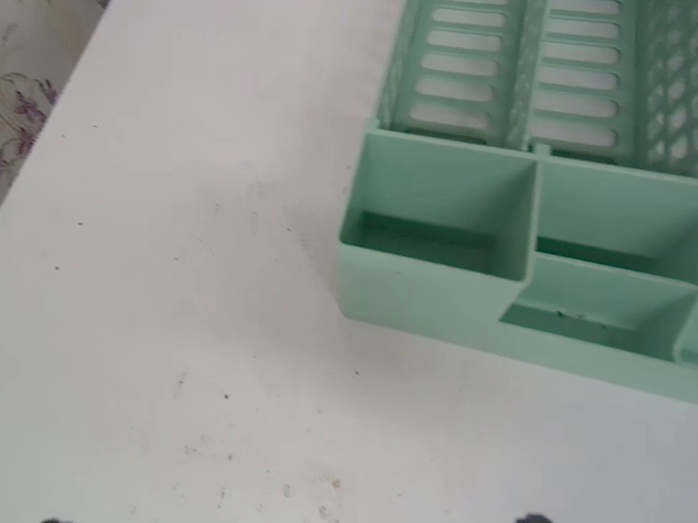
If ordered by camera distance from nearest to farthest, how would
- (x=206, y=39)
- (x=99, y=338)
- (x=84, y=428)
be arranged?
1. (x=84, y=428)
2. (x=99, y=338)
3. (x=206, y=39)

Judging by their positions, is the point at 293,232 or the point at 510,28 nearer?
the point at 293,232

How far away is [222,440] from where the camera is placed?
260 mm

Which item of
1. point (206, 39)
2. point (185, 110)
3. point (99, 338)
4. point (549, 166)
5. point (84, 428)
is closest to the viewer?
point (549, 166)

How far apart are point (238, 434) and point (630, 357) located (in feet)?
0.68

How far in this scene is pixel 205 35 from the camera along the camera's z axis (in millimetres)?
400

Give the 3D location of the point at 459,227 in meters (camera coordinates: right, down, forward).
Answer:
(0.063, -0.018, 0.282)

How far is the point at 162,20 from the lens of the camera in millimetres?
413

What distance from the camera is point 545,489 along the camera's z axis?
24.8cm

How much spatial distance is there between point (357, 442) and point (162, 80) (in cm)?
31.8

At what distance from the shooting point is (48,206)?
33.3 cm

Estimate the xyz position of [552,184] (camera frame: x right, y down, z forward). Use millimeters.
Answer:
(95, -34, 232)

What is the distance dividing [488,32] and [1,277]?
40.8cm

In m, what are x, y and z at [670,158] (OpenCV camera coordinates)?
(0.171, -0.051, 0.271)

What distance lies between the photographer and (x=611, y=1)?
15.07 inches

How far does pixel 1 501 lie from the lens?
0.809 feet

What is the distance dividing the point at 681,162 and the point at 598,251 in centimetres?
5.8

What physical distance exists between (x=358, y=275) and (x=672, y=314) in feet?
0.49

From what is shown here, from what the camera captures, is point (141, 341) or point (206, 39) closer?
point (141, 341)

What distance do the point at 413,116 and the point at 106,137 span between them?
0.25 meters

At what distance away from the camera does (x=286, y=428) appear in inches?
10.32

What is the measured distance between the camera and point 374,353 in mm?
279

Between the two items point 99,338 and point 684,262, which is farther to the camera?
point 99,338
